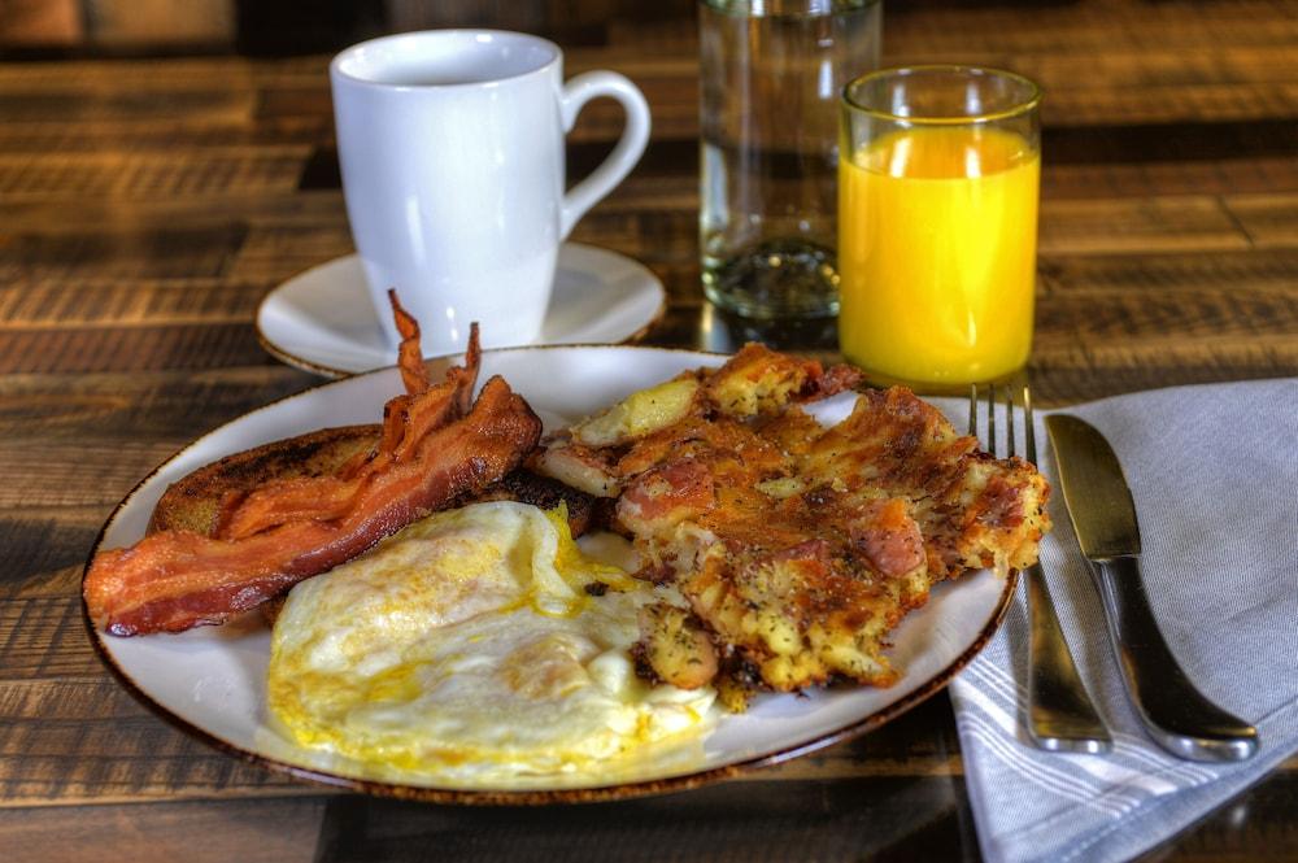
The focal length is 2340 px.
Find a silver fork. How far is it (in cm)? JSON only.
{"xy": [1045, 641], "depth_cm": 69.2}
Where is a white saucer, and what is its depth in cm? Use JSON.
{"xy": [358, 344], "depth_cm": 92.6}
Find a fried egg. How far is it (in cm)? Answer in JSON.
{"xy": [474, 657], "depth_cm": 65.3}
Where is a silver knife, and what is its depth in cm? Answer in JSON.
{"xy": [1129, 601], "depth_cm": 71.2}
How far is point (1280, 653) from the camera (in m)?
0.686
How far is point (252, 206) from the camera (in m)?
1.127
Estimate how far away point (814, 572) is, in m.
0.662
